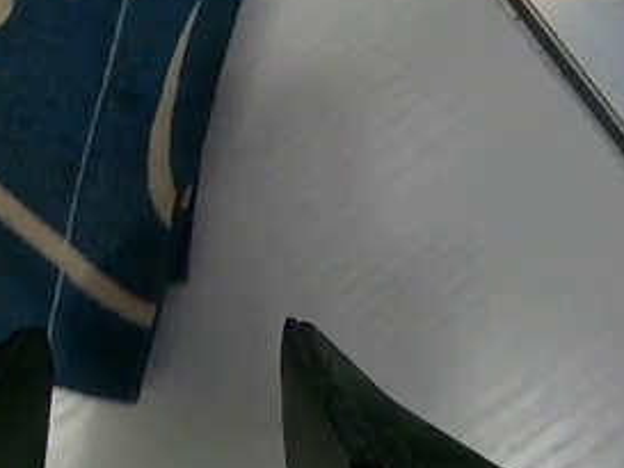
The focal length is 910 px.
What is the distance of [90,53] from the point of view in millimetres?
165

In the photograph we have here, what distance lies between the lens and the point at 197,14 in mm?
167

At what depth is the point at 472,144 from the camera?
17.5 cm

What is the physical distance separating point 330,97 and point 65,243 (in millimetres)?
58

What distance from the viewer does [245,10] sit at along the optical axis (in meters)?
0.17

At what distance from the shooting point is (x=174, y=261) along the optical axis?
171 millimetres

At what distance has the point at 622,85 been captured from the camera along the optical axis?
0.587 ft

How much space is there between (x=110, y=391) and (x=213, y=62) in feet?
0.21

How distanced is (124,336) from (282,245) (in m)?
0.04

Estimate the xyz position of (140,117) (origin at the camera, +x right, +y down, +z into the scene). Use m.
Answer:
(-0.032, -0.022, 0.167)

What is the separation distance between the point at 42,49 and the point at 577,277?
11.0cm

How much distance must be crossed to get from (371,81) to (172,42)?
38mm

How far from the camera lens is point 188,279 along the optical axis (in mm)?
173

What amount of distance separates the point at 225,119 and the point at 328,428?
84 millimetres

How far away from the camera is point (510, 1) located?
17.6 centimetres

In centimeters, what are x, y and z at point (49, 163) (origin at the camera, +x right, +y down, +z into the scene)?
(-5.0, -1.3, 16.7)

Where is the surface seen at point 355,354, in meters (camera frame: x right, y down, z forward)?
(0.008, 0.023, 0.176)

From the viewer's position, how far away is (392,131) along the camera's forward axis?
17.4 centimetres
